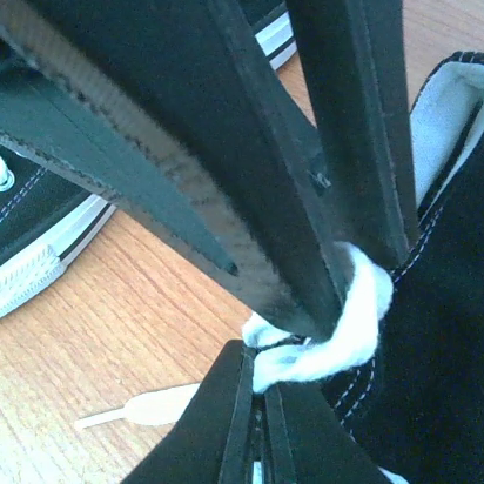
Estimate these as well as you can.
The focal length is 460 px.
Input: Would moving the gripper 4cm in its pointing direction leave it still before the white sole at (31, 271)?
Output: Yep
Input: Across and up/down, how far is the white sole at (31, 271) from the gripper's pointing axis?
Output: Left by 8.8cm; down by 3.0cm
